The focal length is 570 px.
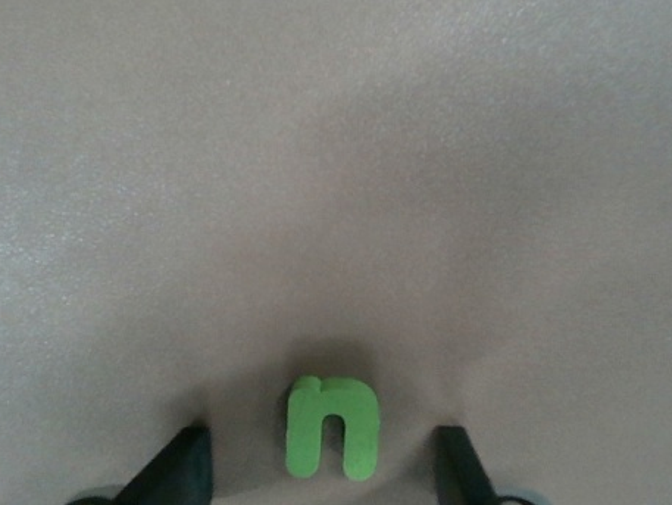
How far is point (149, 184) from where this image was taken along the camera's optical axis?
142mm

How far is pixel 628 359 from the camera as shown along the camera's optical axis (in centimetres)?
14.3

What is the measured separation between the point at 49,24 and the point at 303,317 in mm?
93

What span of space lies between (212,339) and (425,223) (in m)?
0.061

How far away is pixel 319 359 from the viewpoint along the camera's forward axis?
146mm

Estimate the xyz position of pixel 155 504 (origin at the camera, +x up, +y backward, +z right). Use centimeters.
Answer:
(-5.4, -12.3, -3.9)

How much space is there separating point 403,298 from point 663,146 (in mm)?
74

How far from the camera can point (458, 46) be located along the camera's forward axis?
135mm

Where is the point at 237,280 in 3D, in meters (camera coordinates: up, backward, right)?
(-0.007, -0.144, -0.025)

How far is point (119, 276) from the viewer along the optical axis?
0.145 metres

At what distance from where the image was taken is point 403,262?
0.467 ft

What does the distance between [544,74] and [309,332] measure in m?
0.086

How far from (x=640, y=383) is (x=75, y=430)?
0.147 metres

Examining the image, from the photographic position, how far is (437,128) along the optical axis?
0.138 meters

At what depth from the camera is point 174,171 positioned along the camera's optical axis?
0.141 metres

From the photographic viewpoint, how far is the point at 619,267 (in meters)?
0.141

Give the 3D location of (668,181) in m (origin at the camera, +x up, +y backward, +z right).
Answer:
(0.018, -0.138, 0.083)
